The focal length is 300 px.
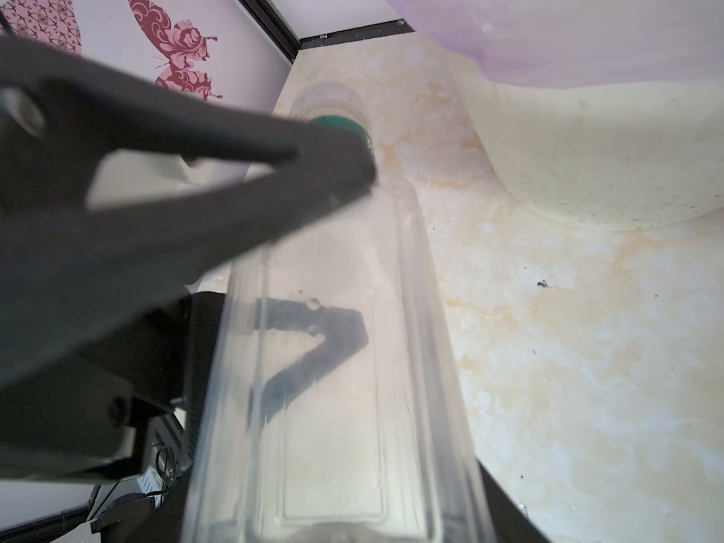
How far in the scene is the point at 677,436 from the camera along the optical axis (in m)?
0.247

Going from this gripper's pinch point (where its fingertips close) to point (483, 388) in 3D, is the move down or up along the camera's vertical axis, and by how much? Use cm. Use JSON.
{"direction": "down", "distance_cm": 5.8}

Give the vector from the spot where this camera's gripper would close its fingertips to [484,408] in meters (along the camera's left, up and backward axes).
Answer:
(-0.124, -0.075, -0.210)

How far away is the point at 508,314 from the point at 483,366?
53 millimetres

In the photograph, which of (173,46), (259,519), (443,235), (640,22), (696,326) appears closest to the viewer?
(259,519)

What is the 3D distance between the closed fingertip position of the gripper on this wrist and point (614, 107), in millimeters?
173

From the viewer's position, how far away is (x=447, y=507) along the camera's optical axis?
0.067 m

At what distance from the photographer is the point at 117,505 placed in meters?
0.332

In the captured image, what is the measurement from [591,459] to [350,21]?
26.04 inches

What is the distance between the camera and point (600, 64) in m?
0.111

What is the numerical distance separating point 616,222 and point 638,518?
205 millimetres

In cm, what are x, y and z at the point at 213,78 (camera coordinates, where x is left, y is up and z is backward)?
(28.7, 34.8, -54.6)

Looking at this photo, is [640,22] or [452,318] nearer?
[640,22]

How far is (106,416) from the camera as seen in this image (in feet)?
0.249

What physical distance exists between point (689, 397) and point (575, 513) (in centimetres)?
11.6

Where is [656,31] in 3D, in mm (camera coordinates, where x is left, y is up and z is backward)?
(-83, 63, -92)

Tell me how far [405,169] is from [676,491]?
1.168 feet

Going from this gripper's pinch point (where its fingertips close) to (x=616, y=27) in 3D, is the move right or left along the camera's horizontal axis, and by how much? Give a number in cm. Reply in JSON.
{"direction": "right", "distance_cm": 8.6}

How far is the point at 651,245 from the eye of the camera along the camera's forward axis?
276mm

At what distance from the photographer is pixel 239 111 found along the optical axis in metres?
0.061

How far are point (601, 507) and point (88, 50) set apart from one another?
0.766m

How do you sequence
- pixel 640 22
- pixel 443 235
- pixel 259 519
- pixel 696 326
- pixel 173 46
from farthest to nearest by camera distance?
pixel 173 46 → pixel 443 235 → pixel 696 326 → pixel 640 22 → pixel 259 519

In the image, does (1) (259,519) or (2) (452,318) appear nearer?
(1) (259,519)

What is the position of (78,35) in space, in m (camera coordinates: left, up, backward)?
(0.410, 0.321, -0.388)

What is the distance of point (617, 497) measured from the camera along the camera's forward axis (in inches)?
9.99

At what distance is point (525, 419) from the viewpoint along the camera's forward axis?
0.290 meters

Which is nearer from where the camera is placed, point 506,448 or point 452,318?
point 506,448
